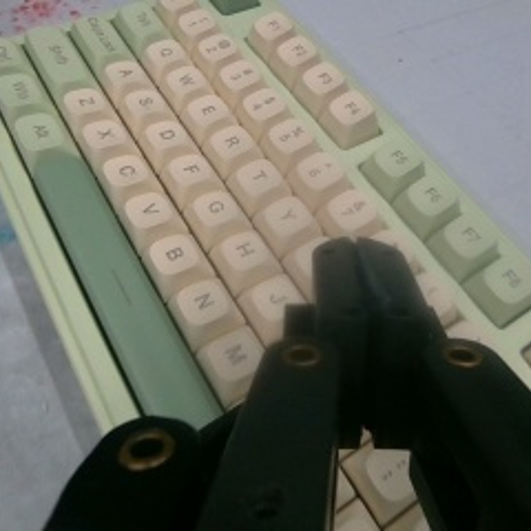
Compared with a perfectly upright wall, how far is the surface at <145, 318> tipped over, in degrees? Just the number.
85

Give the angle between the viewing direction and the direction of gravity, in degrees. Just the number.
32

